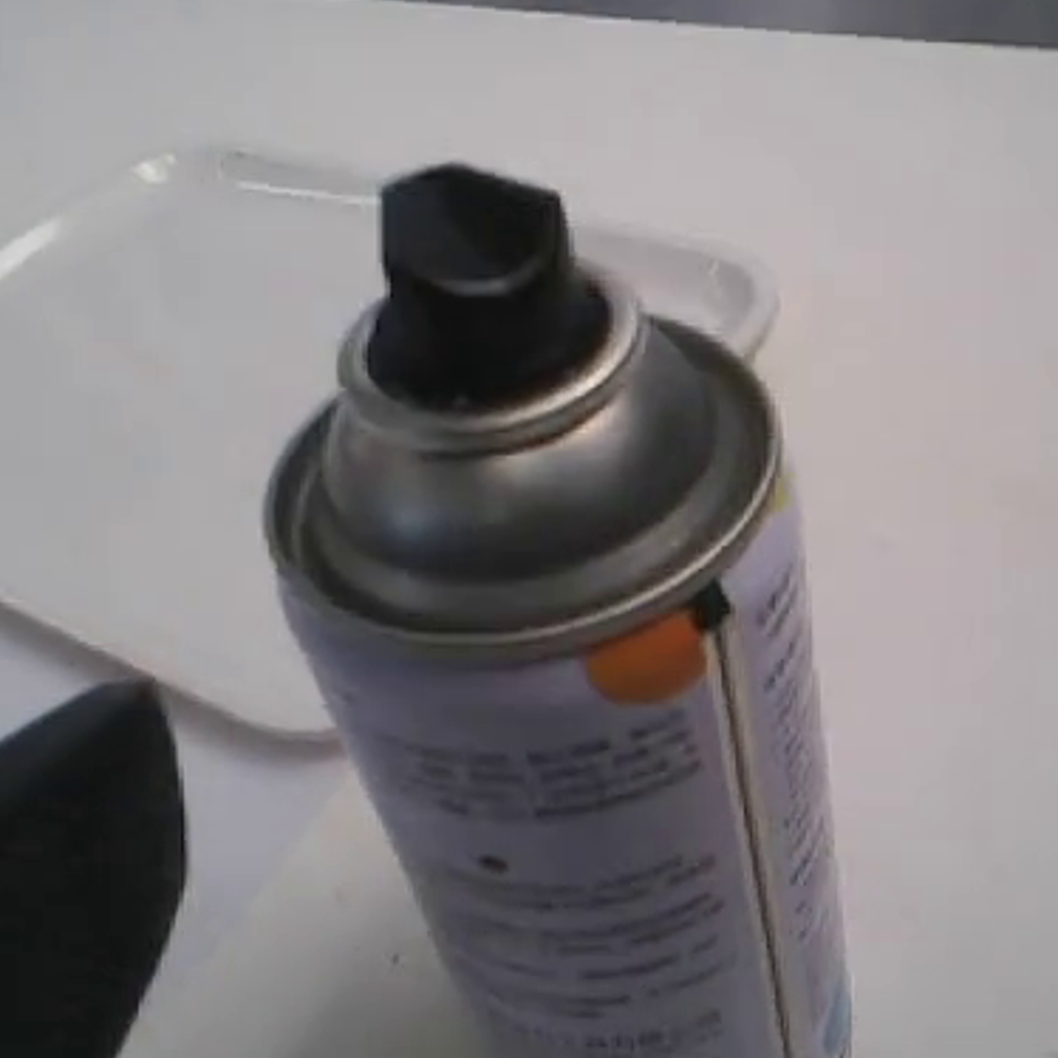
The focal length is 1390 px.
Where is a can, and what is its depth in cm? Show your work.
Position in the image: (595, 810)
Opposite edges: (344, 738), (811, 621)
Apparent span = √((811 - 344)² + (738 - 621)²) = 481 px
Actual span ≈ 5.4 cm
Depth = focal length · actual span / apparent span = 1390 · 5.4 / 481 = 15.6 cm
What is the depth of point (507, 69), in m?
0.555
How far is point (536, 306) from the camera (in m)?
0.133
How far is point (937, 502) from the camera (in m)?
0.342
